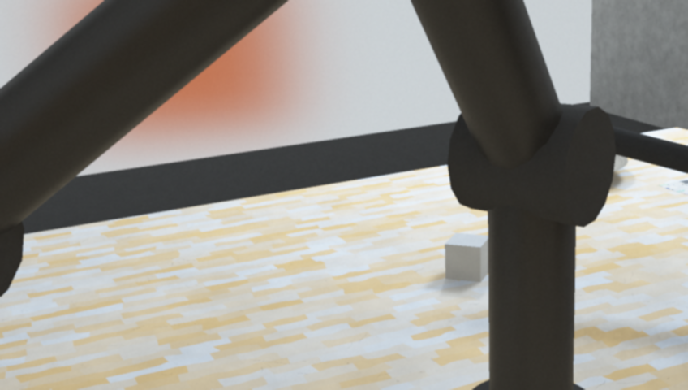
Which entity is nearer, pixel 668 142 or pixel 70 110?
pixel 70 110

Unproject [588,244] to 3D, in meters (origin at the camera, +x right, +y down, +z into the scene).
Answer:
(0.233, 0.048, 0.931)

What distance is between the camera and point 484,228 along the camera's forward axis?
99.3cm

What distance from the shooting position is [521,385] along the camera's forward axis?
0.542 metres

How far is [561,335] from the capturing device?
536 mm

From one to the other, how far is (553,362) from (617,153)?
12.39 inches

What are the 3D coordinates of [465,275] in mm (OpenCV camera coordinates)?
(106, 70, 856)

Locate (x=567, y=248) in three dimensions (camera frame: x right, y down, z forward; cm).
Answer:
(12.0, 2.8, 52.3)

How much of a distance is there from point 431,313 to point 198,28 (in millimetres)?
453

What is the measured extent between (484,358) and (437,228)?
30.6 centimetres

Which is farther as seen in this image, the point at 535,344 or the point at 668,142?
the point at 668,142

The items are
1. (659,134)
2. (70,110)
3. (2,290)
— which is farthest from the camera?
(659,134)

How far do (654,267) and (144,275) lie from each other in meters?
0.464

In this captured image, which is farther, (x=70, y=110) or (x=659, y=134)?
(x=659, y=134)

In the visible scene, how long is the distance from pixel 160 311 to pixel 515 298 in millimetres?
386

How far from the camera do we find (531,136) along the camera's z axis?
486 mm

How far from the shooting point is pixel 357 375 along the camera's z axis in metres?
0.691

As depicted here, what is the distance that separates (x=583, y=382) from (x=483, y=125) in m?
0.259

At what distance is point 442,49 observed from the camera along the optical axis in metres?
0.454

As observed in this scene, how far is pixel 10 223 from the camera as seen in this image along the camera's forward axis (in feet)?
1.366

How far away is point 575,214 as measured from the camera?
0.501 m

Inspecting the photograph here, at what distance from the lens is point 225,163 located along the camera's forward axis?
5.173 metres

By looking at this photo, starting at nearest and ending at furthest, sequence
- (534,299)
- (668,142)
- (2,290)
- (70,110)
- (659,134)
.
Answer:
(70,110) < (2,290) < (534,299) < (668,142) < (659,134)
